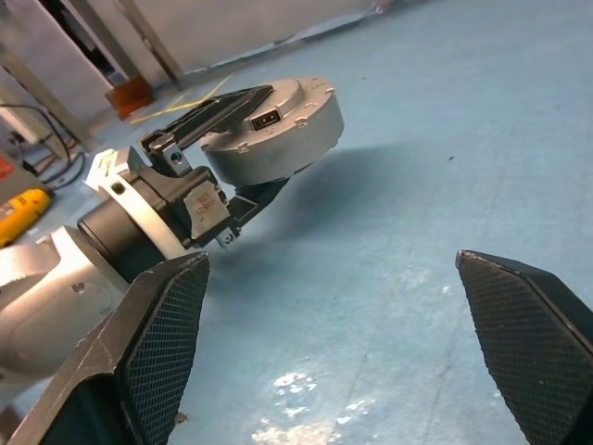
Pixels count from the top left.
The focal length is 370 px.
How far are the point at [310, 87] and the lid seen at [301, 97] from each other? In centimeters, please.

I get 1.8 centimeters.

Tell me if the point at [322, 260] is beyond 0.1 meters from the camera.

Yep

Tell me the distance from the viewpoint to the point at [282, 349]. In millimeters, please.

199 millimeters or so.

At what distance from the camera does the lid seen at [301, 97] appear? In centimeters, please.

About 21.8 centimeters.

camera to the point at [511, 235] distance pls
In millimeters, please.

190 millimeters from the camera.

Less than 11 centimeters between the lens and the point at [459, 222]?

Nope

